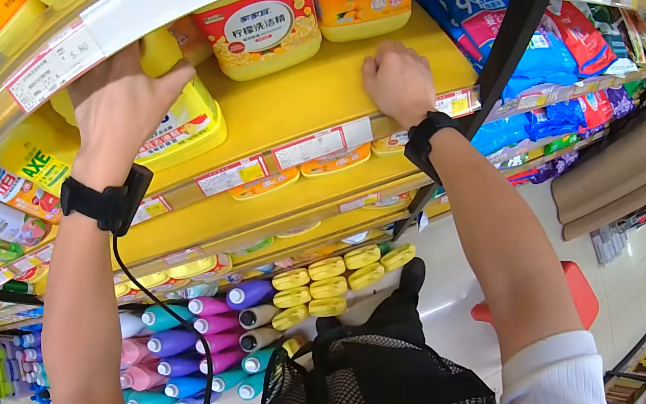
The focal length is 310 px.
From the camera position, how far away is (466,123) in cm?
44.1

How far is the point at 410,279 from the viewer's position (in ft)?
4.391

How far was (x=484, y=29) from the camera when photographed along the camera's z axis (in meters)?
0.377

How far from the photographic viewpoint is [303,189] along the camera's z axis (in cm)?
65.6

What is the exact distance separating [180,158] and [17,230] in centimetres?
32.4

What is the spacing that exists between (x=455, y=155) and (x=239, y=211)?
47.5cm

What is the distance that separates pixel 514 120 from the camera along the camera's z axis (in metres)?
0.643

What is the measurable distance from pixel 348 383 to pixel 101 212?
0.302 m

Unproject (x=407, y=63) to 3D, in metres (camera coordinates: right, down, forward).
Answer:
(0.110, -0.171, 0.354)

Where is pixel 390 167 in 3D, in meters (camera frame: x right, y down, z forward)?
(0.165, -0.083, 0.746)

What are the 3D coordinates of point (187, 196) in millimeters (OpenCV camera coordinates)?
(-183, -8, 395)

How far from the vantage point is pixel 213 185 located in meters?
0.392

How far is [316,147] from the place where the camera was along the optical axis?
1.290 ft

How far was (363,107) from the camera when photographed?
0.383 meters

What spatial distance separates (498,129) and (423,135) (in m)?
0.450

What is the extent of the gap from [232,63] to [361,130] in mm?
189

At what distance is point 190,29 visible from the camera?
1.253ft
